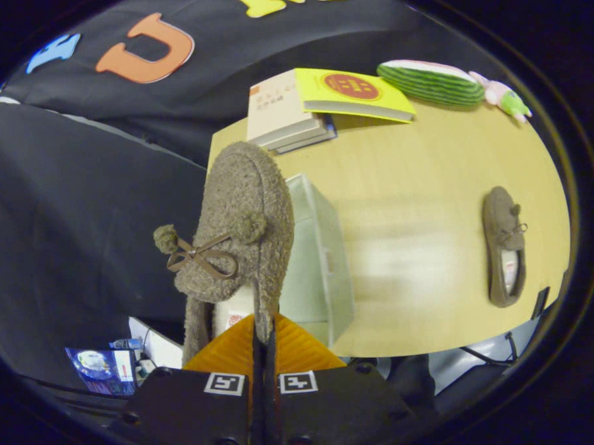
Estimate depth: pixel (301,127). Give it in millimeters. 433 mm.
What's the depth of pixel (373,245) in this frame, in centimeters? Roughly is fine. 41 cm.
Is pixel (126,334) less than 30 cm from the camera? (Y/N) N.
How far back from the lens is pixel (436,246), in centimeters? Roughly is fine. 35 cm.
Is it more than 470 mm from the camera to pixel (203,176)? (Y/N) Y.
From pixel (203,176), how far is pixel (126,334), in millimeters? 1045 mm.
